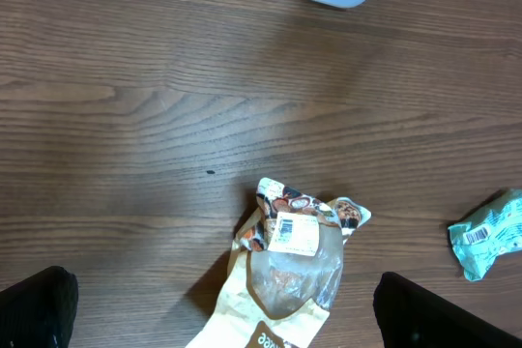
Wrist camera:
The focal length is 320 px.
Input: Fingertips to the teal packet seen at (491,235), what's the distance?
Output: 43.1 cm.
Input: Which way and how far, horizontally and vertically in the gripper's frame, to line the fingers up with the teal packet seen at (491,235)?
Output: 32.4 cm to the right, 15.9 cm down.
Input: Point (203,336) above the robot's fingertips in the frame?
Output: No.
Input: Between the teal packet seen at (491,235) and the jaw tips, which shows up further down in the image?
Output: The jaw tips.
